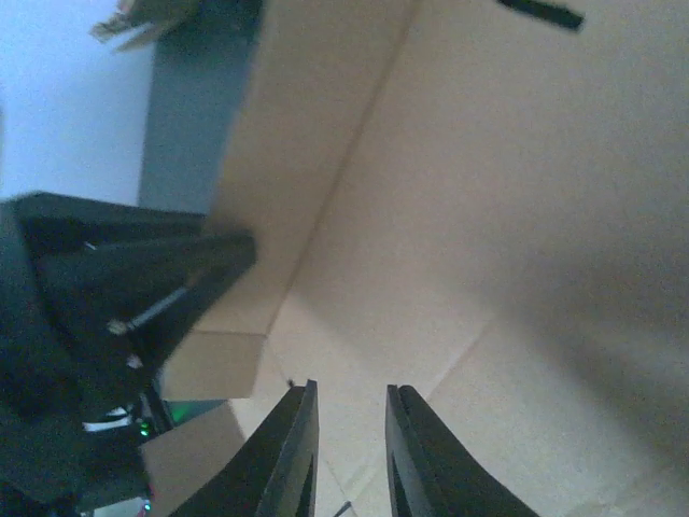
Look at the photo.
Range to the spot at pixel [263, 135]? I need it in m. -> 0.160 meters
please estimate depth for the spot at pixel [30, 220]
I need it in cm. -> 13.7 centimeters
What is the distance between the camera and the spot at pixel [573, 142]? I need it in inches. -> 4.2 inches
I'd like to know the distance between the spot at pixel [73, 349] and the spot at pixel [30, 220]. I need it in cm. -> 4.5 centimeters
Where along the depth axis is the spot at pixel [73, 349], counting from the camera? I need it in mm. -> 133 millimeters
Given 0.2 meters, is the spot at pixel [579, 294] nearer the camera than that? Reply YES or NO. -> YES
